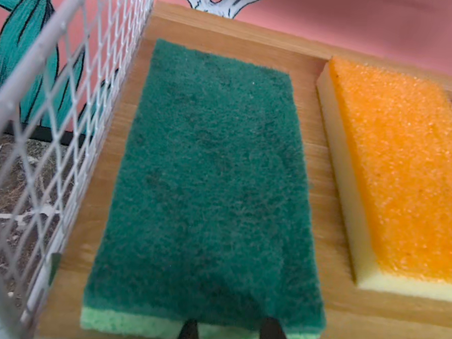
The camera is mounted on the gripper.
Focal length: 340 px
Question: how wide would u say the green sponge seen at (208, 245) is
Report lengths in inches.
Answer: 2.6 in

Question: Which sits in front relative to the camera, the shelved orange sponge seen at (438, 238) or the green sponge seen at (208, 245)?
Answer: The green sponge

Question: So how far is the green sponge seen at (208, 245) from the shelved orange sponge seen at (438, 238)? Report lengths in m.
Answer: 0.090 m

